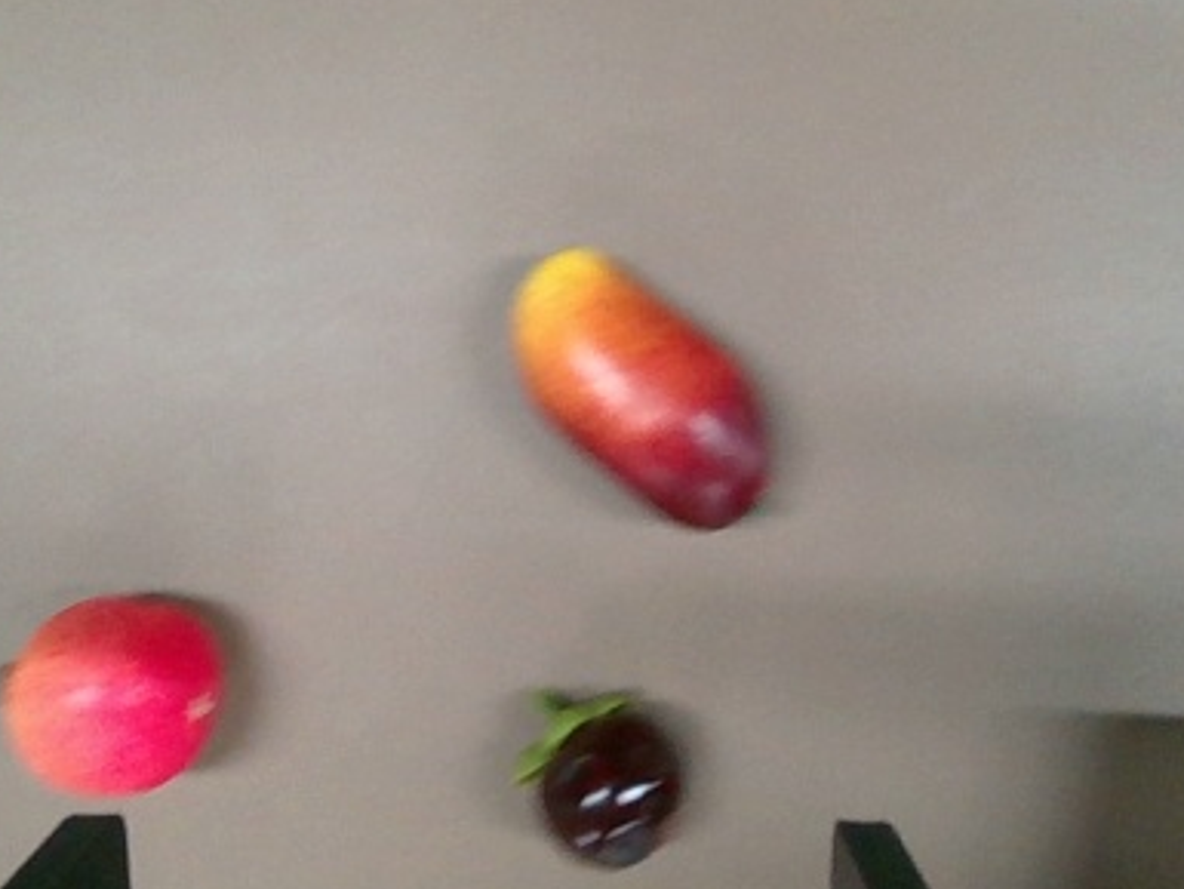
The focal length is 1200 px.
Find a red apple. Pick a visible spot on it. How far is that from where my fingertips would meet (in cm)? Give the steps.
Where the fingertips would meet: at (479, 882), depth ≈ 16.4 cm
Red apple: at (109, 702), depth ≈ 43.7 cm
Forward = object depth - fingertip depth = 43.7 - 16.4 = 27.3 cm
Right of the fingertips ≈ -15.3 cm
Down from the fingertips ≈ 3.8 cm
Distance = √(forward² + right² + down²) = √(27.3² + (-15.3)² + 3.8²) = 31.5 cm
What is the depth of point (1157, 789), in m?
0.484
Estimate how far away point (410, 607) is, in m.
0.500
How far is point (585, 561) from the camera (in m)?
0.494
